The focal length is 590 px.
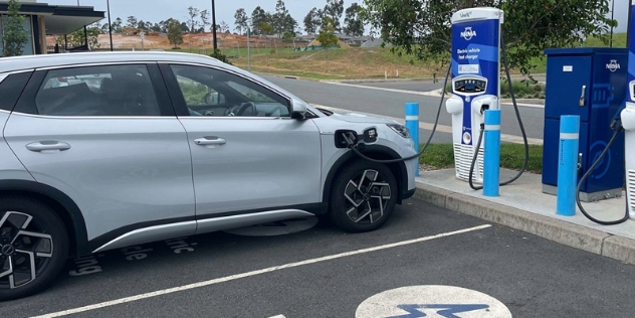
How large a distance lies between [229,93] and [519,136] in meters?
9.24

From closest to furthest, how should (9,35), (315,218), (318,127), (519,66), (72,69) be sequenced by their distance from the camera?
(72,69), (318,127), (315,218), (519,66), (9,35)

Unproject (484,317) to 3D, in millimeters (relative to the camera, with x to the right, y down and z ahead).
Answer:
(1092, 1033, 3828)

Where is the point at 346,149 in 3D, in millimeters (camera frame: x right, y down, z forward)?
(266, -89, 5441)

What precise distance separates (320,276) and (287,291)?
1.24 ft

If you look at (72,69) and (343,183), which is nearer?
(72,69)

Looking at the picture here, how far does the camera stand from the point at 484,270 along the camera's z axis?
4.66 m

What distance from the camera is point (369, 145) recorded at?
18.3 feet

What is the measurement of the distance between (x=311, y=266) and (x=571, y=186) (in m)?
2.59

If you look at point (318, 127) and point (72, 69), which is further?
point (318, 127)

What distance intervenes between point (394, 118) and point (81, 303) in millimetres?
13180

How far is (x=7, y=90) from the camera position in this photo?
420cm

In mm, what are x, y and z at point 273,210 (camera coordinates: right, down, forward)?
(-382, 453, 5129)

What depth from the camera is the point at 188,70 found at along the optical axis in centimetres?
493

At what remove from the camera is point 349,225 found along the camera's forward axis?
18.2 feet

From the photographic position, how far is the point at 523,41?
815 cm

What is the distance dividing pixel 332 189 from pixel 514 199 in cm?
213

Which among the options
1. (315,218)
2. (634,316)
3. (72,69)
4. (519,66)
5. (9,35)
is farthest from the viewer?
(9,35)

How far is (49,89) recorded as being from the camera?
4.36m

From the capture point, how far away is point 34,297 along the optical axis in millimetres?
4230

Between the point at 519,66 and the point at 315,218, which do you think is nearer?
the point at 315,218

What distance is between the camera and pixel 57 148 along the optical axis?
13.7ft

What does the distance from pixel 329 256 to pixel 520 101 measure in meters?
18.9
